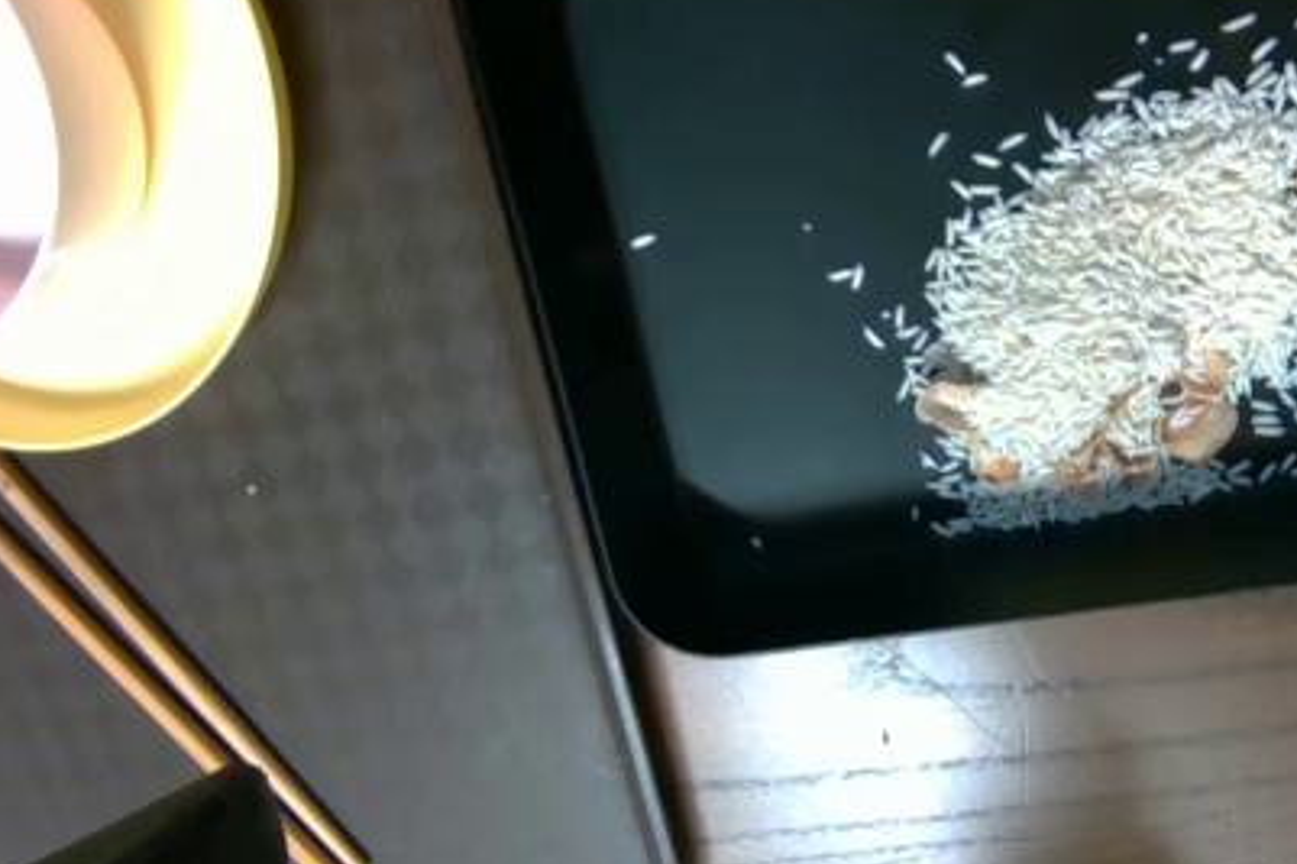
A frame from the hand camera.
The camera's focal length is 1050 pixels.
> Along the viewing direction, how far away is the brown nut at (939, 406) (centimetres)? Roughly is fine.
28 cm.
